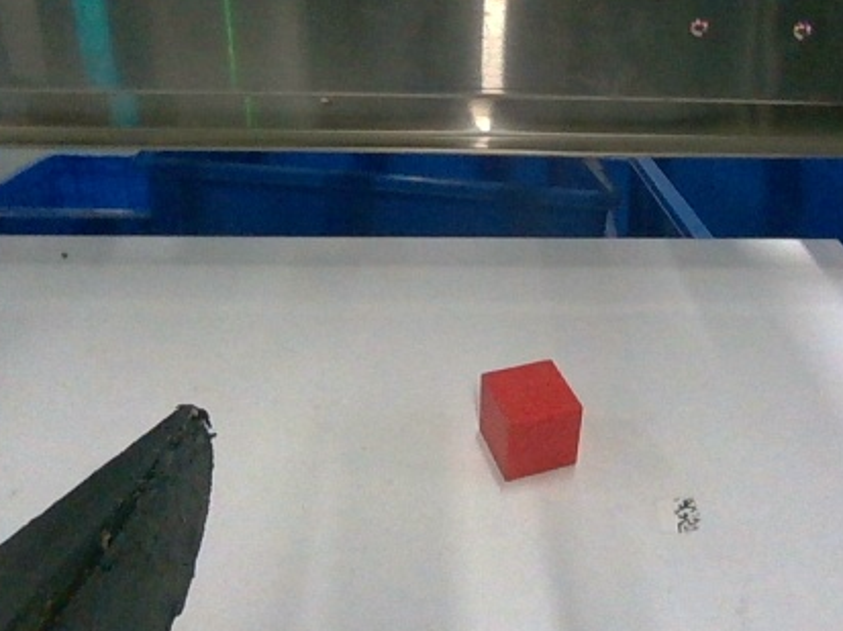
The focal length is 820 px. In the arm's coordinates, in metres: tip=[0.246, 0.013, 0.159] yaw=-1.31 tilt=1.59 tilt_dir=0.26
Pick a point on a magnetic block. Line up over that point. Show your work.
Magnetic block: at (531, 419)
Where the gripper would land: below the picture
Error right in the picture ≈ 0.016 m
Error up in the picture ≈ 0.197 m
Picture right, in the arm's axes = (cos(yaw), sin(yaw)) = (cos(-1.31), sin(-1.31)) = (0.258, -0.966)
Picture up, in the arm's axes = (-sin(yaw), cos(yaw)) = (0.966, 0.258)
Move = error right × picture right + error up × picture up = 0.016 × (0.258, -0.966) + 0.197 × (0.966, 0.258) = (0.194, 0.035) m
Goal = tip + move = (0.246, 0.013) + (0.194, 0.035) = (0.440, 0.048) m
Length of the move = √(0.194² + 0.035²) = 0.197 m
Lined up already (within 0.02 m)? 0.197 ≥ 0.02, so no
